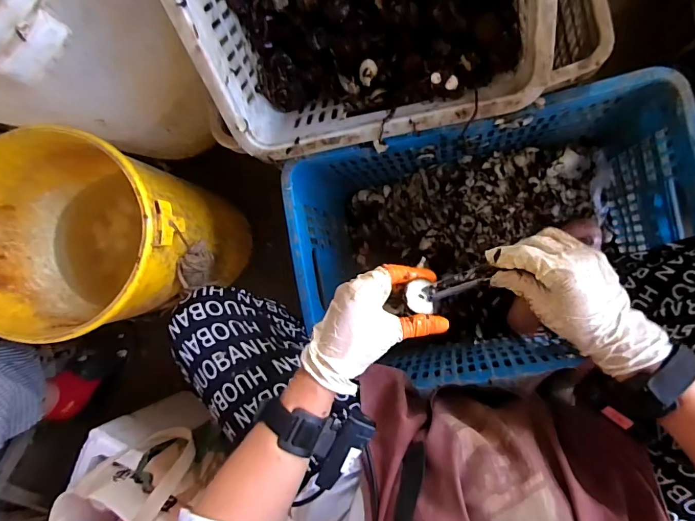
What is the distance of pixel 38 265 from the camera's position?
787 mm

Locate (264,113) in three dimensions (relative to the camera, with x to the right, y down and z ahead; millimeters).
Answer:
(-104, -190, 543)

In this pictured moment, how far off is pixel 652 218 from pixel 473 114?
32.2cm

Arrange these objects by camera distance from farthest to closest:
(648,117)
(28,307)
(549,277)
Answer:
1. (28,307)
2. (648,117)
3. (549,277)

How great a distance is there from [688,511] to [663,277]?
0.216m

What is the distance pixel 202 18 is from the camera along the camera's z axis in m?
0.432

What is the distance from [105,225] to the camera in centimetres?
83.3

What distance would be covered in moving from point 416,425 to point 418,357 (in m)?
0.247

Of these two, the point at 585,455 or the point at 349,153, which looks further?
the point at 349,153

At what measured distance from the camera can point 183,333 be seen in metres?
0.496

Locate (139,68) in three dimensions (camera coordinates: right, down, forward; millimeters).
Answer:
(-291, -272, 609)

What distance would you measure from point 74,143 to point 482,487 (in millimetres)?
767

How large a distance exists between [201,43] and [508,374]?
0.508 metres

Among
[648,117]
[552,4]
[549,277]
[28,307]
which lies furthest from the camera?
[28,307]

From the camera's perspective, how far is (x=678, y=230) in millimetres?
493

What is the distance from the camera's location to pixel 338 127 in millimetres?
495

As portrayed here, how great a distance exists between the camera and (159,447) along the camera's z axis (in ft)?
2.278

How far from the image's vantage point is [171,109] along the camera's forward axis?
715 millimetres

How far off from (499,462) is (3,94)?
674 mm

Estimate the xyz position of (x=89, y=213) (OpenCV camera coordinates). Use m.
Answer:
(-0.477, -0.088, 0.815)

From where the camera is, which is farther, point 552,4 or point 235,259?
point 235,259

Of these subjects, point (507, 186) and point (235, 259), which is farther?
point (235, 259)

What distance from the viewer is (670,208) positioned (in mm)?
499
